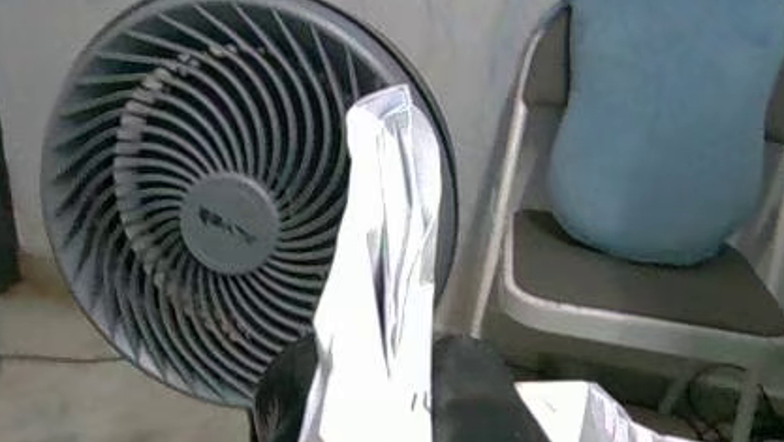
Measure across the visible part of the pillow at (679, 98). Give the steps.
Actual span ≈ 24.9 cm
Edge pixels: (570, 83), (765, 110)
Span in the image = sqrt((765 - 570)^2 + (110 - 83)^2) = 197 px
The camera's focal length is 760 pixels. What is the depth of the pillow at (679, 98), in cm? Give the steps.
Depth = focal length * actual span / span in the image = 760 * 24.9 / 197 = 96.1 cm
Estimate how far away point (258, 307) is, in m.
0.464
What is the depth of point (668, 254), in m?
1.026
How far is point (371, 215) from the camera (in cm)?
8.2
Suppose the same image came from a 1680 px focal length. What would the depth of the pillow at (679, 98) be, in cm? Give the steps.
Depth = focal length * actual span / span in the image = 1680 * 24.9 / 197 = 212.3 cm
